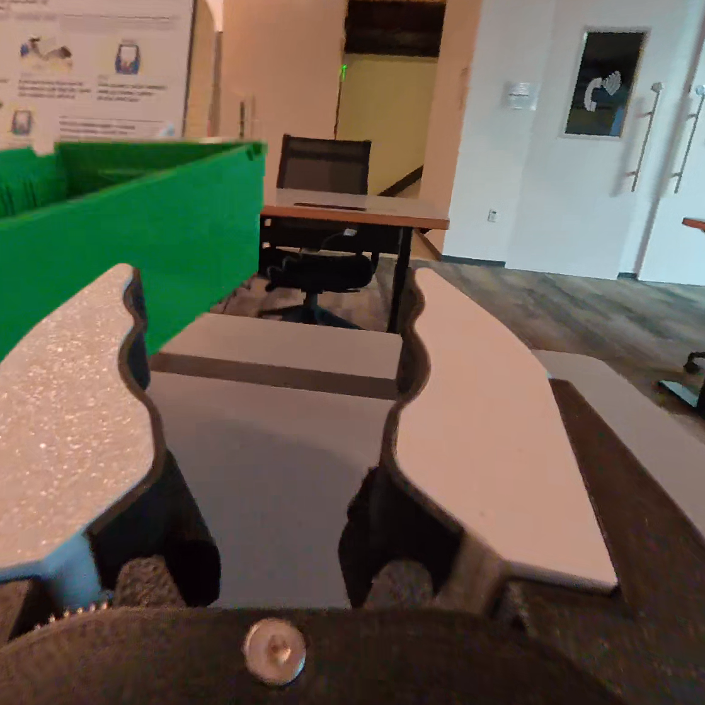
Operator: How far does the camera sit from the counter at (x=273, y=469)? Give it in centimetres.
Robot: 37.3 cm
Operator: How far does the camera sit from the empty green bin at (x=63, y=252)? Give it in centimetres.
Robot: 18.4 cm
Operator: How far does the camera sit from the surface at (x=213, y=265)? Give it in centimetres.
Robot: 31.0 cm
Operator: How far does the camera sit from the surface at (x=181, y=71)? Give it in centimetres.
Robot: 45.5 cm
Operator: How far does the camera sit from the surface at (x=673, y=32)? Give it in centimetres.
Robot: 407.7 cm
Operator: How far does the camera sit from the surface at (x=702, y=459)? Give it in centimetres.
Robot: 48.0 cm
